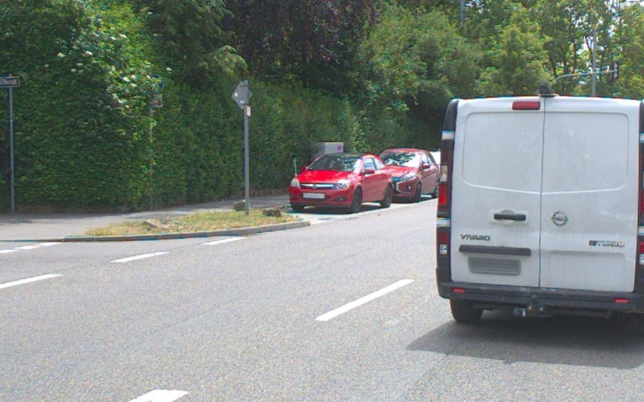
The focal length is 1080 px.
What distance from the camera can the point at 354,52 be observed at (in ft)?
134

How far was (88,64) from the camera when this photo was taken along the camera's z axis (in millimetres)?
24182

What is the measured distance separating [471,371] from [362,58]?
34552 millimetres

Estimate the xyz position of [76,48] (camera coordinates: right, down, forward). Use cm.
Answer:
(-543, -322, 2412)

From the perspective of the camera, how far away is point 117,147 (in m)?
24.4

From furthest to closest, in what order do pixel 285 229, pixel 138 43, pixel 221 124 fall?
pixel 221 124
pixel 138 43
pixel 285 229

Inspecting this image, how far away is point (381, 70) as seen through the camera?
4162cm

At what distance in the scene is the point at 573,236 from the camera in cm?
855

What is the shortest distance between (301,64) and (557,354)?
1253 inches

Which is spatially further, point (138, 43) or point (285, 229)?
point (138, 43)

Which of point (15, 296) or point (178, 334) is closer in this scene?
point (178, 334)

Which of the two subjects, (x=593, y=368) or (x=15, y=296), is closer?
(x=593, y=368)

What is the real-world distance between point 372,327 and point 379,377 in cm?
194

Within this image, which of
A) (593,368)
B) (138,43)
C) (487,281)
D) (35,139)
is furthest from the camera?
(138,43)

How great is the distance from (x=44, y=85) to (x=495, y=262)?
16948 millimetres

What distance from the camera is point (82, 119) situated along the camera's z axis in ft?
78.8

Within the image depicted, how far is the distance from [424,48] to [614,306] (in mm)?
38411

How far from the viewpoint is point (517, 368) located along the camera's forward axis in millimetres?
7663

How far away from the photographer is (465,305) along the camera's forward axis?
8.89m

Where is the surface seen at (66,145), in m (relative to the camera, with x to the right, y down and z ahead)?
(-5.60, -1.16, 23.98)

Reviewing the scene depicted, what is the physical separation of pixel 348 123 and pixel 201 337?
29681mm

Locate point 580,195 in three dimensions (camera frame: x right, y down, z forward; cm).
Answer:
(206, -4, 855)

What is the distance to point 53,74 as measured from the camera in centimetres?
2396
